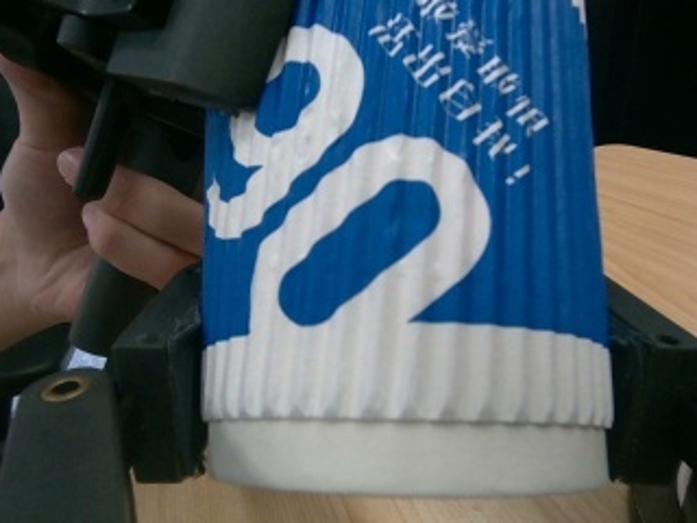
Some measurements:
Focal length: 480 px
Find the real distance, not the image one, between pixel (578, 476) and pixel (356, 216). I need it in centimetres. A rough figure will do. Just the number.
4

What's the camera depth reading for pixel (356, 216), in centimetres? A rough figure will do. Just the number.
6

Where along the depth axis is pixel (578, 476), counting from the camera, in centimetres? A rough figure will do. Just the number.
6

